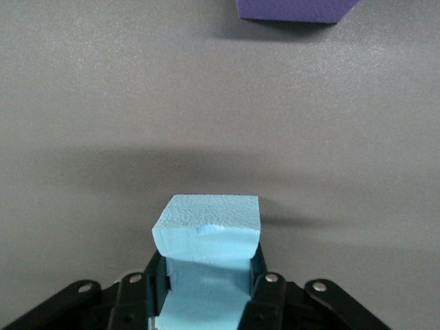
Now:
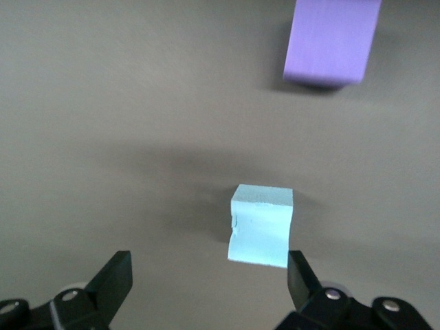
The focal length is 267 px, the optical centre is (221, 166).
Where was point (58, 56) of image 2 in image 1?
out of view
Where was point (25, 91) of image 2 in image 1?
out of view
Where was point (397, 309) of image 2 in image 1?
on the gripper
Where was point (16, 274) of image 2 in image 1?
out of view
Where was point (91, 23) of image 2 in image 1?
out of view
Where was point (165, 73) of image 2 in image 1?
[51, 21]
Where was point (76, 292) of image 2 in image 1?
on the gripper
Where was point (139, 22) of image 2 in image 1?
out of view
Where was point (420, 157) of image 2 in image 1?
out of view
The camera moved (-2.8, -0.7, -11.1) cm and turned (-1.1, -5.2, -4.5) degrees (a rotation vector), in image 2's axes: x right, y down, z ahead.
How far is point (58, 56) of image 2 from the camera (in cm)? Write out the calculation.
Same point in image 1: out of view, so can't triangulate
Depth ≈ 32.4 cm
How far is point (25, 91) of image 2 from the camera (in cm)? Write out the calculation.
Same point in image 1: out of view, so can't triangulate
Depth ≈ 34.4 cm
